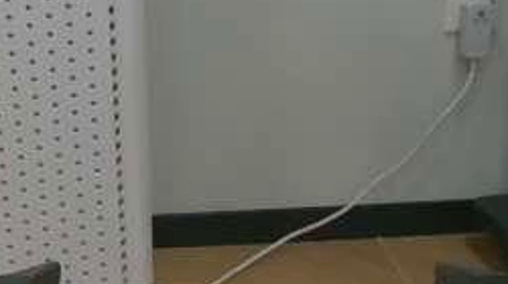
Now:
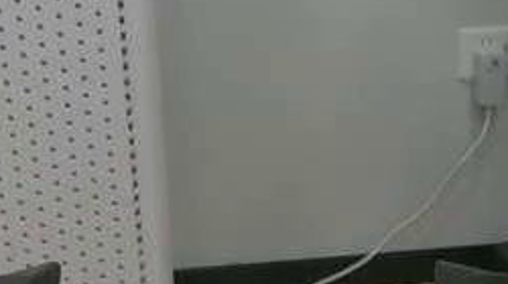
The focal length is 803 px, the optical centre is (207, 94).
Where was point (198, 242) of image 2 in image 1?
[176, 189]
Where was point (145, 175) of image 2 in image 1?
[126, 94]
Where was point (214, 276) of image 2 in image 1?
[191, 223]
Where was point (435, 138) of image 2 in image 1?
[419, 91]
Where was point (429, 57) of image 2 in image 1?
[416, 8]
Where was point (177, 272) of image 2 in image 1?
[155, 221]
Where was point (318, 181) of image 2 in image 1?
[299, 130]
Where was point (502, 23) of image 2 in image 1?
out of view
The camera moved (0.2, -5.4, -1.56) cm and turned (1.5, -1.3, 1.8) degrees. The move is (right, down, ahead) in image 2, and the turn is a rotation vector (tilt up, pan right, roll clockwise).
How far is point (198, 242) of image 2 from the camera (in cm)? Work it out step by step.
Match in image 1: (176, 189)
Lens distortion: small
Corrected for the turn = (176, 189) rotated by (-1.5, 1.3, -1.8) degrees = (197, 211)
Parallax in y = 211 − 242 = -31 px
Pixels from centre = 211 − 94 = 117 px
Depth = (focal length × move down − pixels from centre × move ahead) / parallax = (803 × (-5.4) − 117 × (-1.56)) / (-31) = (-4336.2 − (-182.52)) / (-31) = -4153.68 / (-31) = 134.0 cm
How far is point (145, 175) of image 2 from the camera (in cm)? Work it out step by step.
Match in image 1: (126, 94)
Lens distortion: small
Corrected for the turn = (126, 94) rotated by (-1.5, 1.3, -1.8) degrees = (145, 117)
Parallax in y = 117 − 175 = -58 px
Pixels from centre = 117 − 94 = 23 px
Depth = (focal length × move down − pixels from centre × move ahead) / parallax = (803 × (-5.4) − 23 × (-1.56)) / (-58) = (-4336.2 − (-35.88)) / (-58) = -4300.32 / (-58) = 74.1 cm
